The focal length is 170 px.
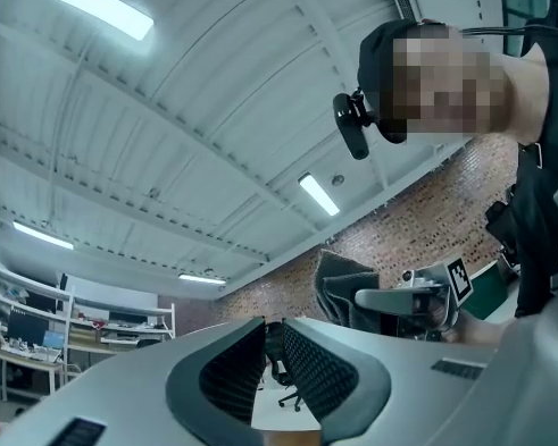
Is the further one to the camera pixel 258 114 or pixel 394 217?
pixel 394 217

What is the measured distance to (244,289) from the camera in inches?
171.34

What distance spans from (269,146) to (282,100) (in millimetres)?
594

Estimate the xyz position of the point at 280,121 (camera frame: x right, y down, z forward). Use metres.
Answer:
(0.013, -1.205, 1.890)

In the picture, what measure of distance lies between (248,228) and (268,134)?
181.8cm

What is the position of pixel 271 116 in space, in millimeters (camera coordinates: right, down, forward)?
(-91, -1232, 1810)

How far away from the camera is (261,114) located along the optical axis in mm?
1764

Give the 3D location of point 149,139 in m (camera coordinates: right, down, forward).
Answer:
(-1.414, -0.939, 1.529)

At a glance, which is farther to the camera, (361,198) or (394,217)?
(361,198)

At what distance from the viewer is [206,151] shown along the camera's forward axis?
171.4 cm

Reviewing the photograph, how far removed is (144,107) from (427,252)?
4.144 meters

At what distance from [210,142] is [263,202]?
1.274 metres

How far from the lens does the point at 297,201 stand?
3062 mm

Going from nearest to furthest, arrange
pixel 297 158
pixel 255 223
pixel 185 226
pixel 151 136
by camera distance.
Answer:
pixel 151 136
pixel 297 158
pixel 185 226
pixel 255 223

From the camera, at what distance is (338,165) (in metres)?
2.622

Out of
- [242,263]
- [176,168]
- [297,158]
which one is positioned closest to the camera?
[176,168]

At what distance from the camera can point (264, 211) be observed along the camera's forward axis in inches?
118.78

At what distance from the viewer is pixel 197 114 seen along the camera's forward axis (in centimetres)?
155.1

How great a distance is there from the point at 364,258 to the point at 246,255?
2.468 meters

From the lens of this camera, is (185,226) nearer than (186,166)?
No

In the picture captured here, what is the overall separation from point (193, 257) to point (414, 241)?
4366 mm

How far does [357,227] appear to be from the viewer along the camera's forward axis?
321.0 centimetres

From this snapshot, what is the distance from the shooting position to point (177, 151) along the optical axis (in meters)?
1.765
